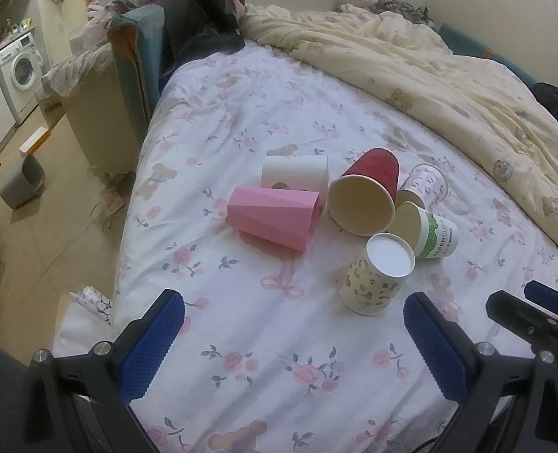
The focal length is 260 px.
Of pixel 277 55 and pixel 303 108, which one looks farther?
pixel 277 55

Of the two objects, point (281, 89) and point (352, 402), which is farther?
point (281, 89)

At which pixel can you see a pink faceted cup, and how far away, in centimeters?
(273, 218), 27.2 centimeters

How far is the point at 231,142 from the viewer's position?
39.6 cm

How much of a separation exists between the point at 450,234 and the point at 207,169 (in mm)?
339

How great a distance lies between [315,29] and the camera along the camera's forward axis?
651 millimetres

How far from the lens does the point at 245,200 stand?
0.284 metres

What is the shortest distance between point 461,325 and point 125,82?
709mm

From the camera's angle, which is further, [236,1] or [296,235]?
[236,1]

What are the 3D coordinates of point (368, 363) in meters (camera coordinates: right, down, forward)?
(0.089, 0.141, 0.226)

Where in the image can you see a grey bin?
[22,184]

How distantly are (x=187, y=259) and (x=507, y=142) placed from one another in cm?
74.9

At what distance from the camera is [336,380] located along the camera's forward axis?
21.3 centimetres

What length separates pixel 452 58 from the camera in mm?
684

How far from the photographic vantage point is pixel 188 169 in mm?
343

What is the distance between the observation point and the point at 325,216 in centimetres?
34.0

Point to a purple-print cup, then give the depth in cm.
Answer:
(426, 184), 31.5 cm

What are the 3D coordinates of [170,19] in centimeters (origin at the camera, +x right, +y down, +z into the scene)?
(-28.3, -51.7, 45.5)

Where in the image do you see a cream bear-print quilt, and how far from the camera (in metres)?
(460, 88), 0.585 metres

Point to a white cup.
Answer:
(296, 171)

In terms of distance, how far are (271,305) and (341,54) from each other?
0.643 meters

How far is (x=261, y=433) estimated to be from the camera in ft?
0.565

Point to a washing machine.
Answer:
(20, 66)
